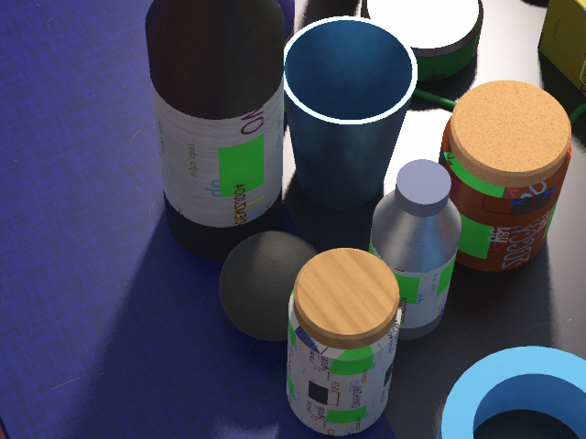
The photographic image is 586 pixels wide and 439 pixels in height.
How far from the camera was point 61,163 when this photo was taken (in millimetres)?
939

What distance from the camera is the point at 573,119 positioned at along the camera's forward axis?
959 millimetres

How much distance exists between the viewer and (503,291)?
891 millimetres

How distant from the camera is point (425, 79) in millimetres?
974

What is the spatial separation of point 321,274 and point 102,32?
33.4 centimetres

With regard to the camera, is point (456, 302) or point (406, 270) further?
point (456, 302)

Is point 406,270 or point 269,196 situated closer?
point 406,270

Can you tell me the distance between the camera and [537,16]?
3.331 ft

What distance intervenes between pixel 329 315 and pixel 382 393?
0.09 m

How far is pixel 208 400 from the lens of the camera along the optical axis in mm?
847

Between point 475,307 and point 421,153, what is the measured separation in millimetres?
122

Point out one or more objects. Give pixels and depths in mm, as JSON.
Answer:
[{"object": "bottle", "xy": [418, 242], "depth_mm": 784}]

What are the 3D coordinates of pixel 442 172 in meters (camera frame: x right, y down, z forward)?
(0.082, -0.026, 0.773)

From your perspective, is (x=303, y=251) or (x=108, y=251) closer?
(x=303, y=251)

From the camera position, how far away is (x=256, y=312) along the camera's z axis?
0.82 metres

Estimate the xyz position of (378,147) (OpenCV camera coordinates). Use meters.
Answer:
(0.052, -0.044, 0.859)

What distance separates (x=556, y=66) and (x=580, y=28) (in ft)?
0.17

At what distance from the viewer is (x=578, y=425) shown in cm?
83.0
